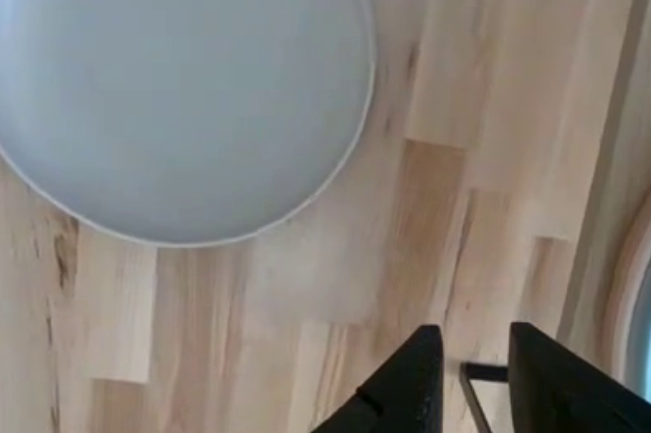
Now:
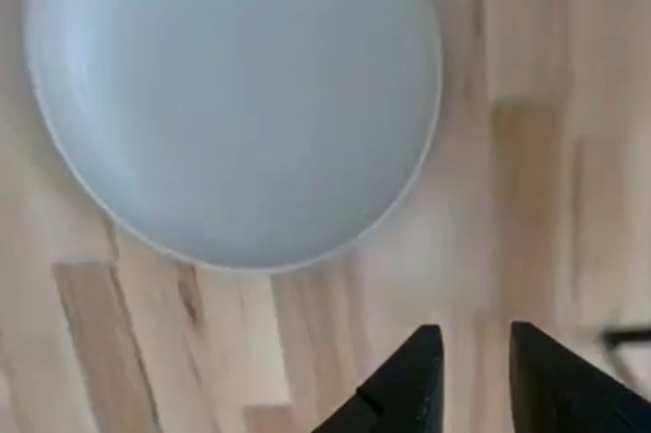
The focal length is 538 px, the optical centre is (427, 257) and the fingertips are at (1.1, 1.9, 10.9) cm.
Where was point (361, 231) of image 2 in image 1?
[261, 226]
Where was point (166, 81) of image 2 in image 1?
[92, 31]
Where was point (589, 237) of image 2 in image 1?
[465, 276]
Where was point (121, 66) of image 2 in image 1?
[48, 4]
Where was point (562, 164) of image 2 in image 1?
[456, 207]
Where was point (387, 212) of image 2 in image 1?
[290, 214]
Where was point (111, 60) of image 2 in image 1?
out of view
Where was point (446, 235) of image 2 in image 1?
[338, 249]
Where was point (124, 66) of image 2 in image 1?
[51, 5]
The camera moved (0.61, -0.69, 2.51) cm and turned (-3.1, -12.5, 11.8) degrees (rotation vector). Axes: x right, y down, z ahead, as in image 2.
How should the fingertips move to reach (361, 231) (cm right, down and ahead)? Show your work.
Same point in image 1: (261, 226)
Lens distortion: small
Corrected for the turn = (261, 226) rotated by (3.1, 12.5, -11.8) degrees = (377, 220)
Disparity in x = 377 − 361 = 16 px
Pixels from centre = 377 − 427 = -50 px
Depth = (focal length × move right − pixels from centre × move ahead) / disparity = (538 × 0.61 − (-50) × 2.51) / 16 = (328.18 − (-125.5)) / 16 = 453.68 / 16 = 28.4 cm
Right of the camera = (x − centre x) × depth / focal length = (361 − 427) × 28.4 / 538 = -3.5 cm
Down from the camera = (y − centre y) × depth / focal length = (231 − 257) × 28.4 / 538 = -1.4 cm
Offset = (right, down, depth) − fingertips = (-3.5, -1.4, 28.4) − (1.1, 1.9, 10.9) = (-4.6, -3.3, 17.5) cm
If I closed now, would that point be between the fingertips? no
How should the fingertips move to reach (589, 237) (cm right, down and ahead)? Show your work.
Same point in image 1: (465, 276)
Lens distortion: small, but the point shifts too little to triangulate reliably
Depth by eye ≈ 30.4 cm
Right of the camera = (x − centre x) × depth / focal length = (589 − 427) × 30.4 / 538 = 9.2 cm
Down from the camera = (y − centre y) × depth / focal length = (237 − 257) × 30.4 / 538 = -1.1 cm
Offset = (right, down, depth) − fingertips = (9.2, -1.1, 30.4) − (1.1, 1.9, 10.9) = (8.1, -3.0, 19.5) cm
If I closed now, would that point be between the fingertips? no
